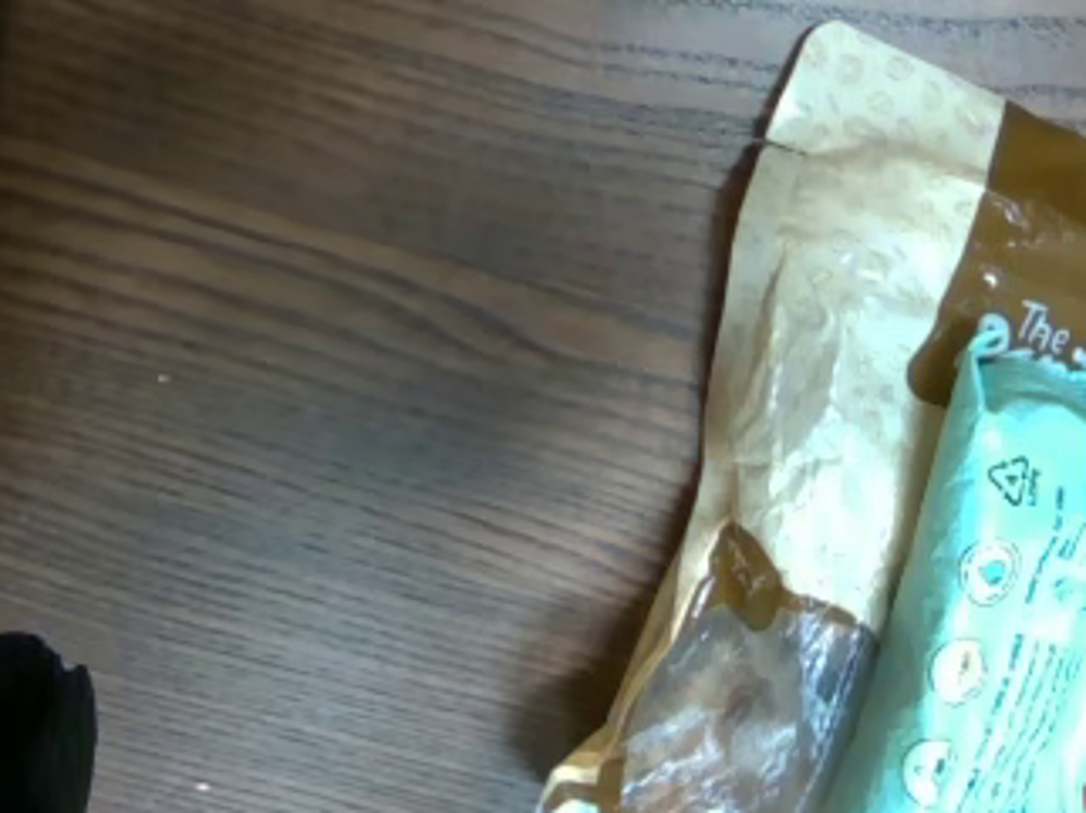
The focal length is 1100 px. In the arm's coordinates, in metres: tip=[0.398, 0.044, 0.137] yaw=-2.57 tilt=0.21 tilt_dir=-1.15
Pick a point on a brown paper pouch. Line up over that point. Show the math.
Brown paper pouch: pixel (861, 278)
Spot straight below the gripper: (571, 303)
Offset right in the image ~ 0.056 m
Offset up in the image ~ 0.011 m
Image right, in the arm's axes = (cos(yaw), sin(yaw)) = (cos(-2.57), sin(-2.57)) = (-0.841, -0.541)
Image up, in the arm's axes = (-sin(yaw), cos(yaw)) = (0.541, -0.841)
Move = offset right * image right + offset up * image up = 0.056 * (-0.841, -0.541) + 0.011 * (0.541, -0.841) = (-0.041, -0.040) m
Goal = tip + move = (0.398, 0.044) + (-0.041, -0.040) = (0.357, 0.004) m
Length of the move = sqrt((-0.041)**2 + (-0.040)**2) = 0.057 m
Lined up already (within 0.02 m)? 0.057 >= 0.02, so no
